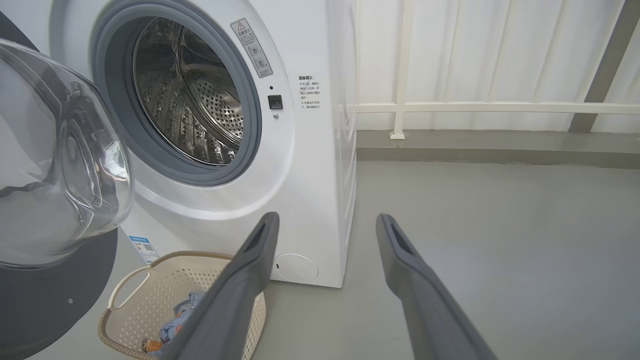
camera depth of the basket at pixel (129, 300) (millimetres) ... 491
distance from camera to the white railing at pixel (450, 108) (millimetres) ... 1097
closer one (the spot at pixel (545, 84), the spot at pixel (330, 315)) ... spot at pixel (330, 315)
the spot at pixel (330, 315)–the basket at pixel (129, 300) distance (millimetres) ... 419
